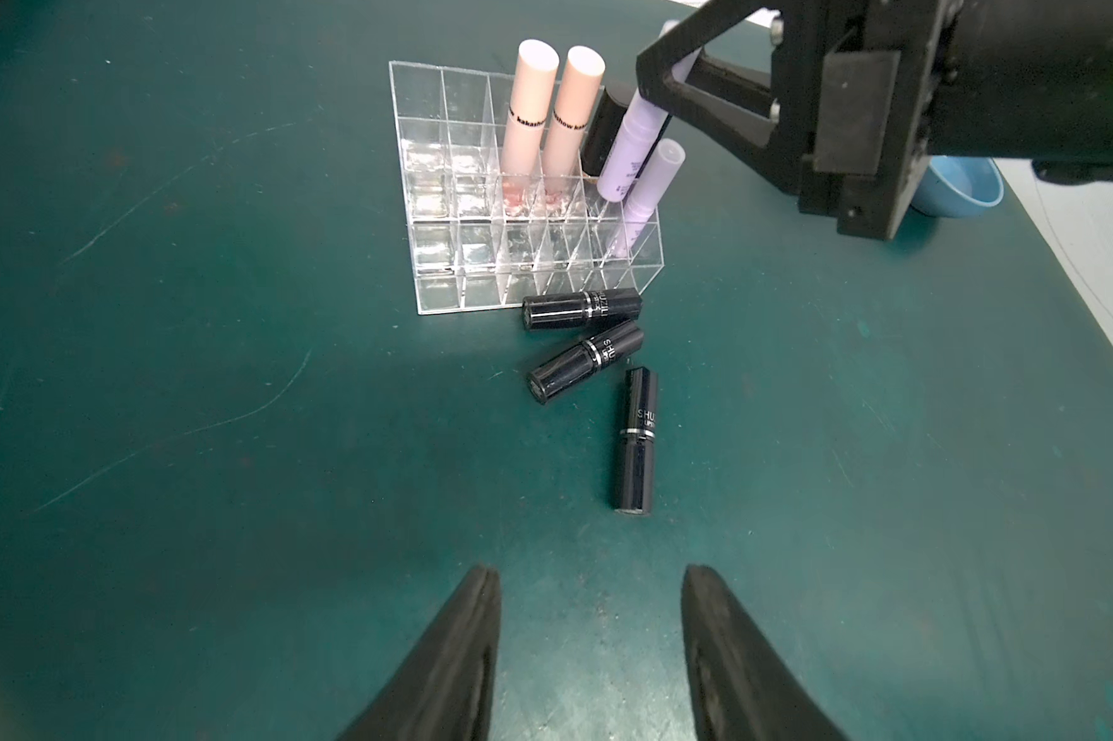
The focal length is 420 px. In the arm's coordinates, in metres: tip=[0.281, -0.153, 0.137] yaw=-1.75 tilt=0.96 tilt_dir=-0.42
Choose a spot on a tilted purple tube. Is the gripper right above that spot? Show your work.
Tilted purple tube: pixel (626, 140)
Going straight down, the gripper lands at: (509, 579)
Gap right in the image ≈ 0.024 m
Gap up in the image ≈ 0.170 m
Image right, in the arm's axes = (cos(yaw), sin(yaw)) = (cos(-1.75), sin(-1.75)) = (-0.178, -0.984)
Image up, in the arm's axes = (-sin(yaw), cos(yaw)) = (0.984, -0.178)
Move = gap right × image right + gap up × image up = 0.024 × (-0.178, -0.984) + 0.170 × (0.984, -0.178) = (0.163, -0.054) m
Target = tip + move = (0.281, -0.153) + (0.163, -0.054) = (0.444, -0.207) m
Length of the move = √(0.163² + (-0.054)²) = 0.172 m
Lined up (within 0.02 m)? 0.172 ≥ 0.02, so no
